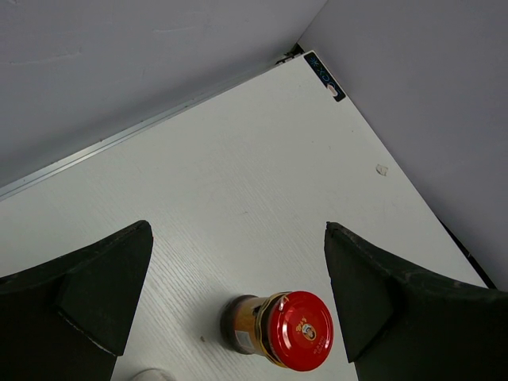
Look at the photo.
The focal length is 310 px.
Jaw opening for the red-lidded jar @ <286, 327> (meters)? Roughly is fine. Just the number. 0.06
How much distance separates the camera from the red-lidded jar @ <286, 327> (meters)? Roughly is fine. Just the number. 0.26
